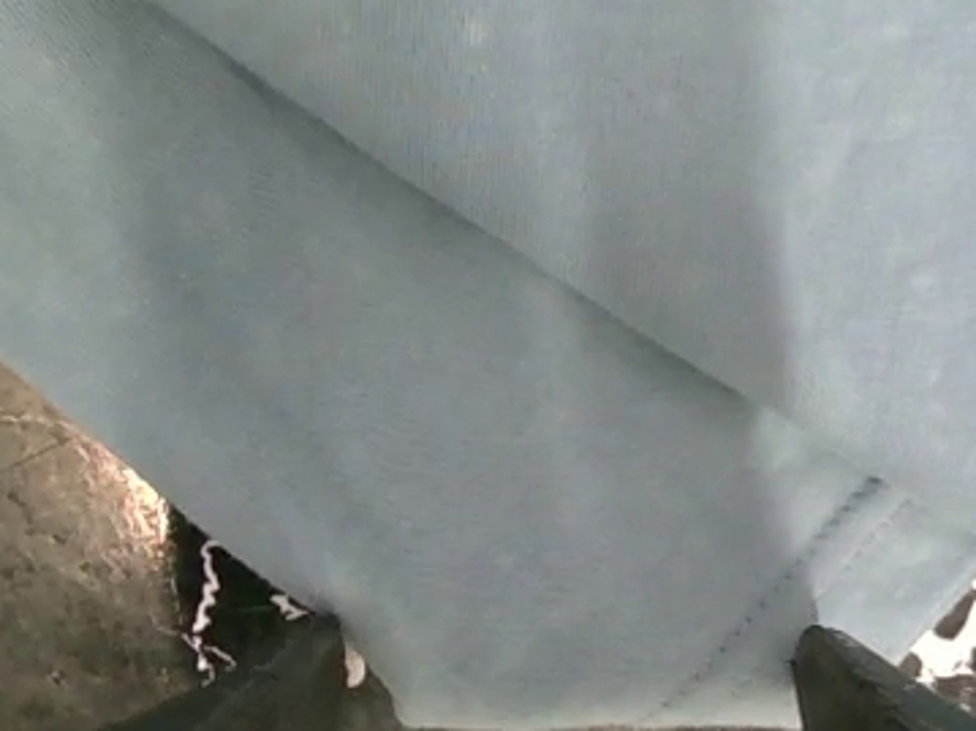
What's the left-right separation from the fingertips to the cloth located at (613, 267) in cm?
0.5 right
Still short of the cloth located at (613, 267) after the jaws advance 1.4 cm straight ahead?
yes
